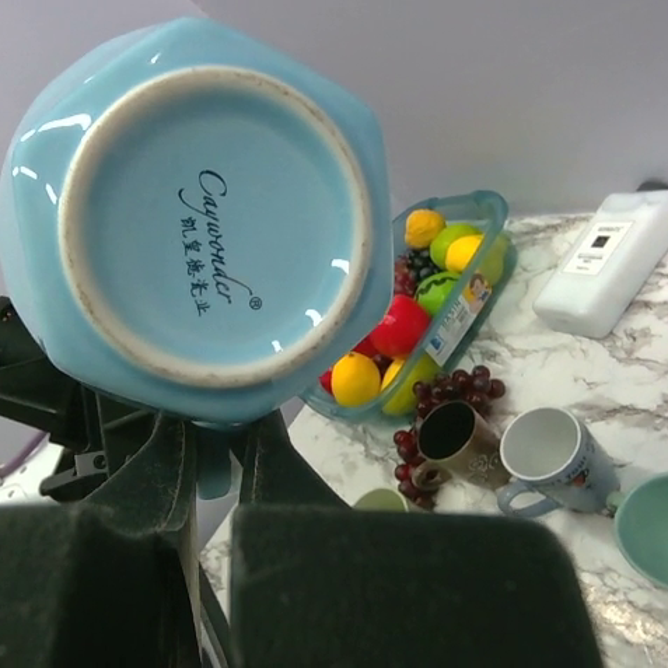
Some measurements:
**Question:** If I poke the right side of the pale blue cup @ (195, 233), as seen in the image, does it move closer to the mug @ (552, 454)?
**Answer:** no

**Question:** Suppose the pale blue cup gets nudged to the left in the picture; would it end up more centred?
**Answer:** no

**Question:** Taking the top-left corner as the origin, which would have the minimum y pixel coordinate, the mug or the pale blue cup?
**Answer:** the pale blue cup

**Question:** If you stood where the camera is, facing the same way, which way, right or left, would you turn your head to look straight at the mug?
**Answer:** right

